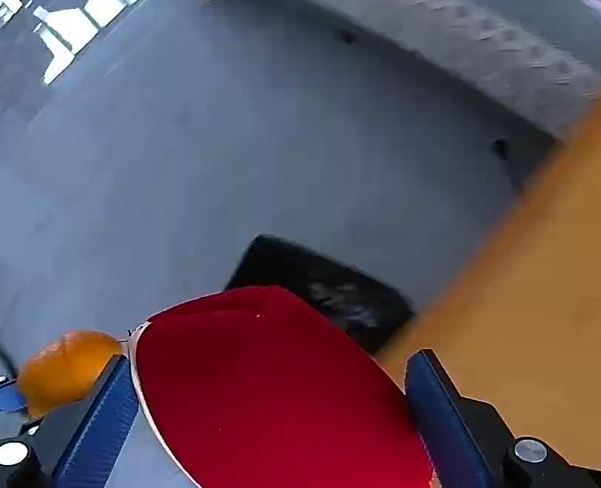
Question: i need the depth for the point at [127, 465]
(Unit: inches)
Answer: 39.8

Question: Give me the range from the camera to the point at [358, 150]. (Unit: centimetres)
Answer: 114.2

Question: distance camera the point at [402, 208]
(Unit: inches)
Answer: 41.0

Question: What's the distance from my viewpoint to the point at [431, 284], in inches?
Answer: 37.4

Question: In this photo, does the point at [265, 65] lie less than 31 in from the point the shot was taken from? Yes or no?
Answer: no

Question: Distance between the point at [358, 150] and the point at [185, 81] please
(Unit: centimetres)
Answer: 73.8

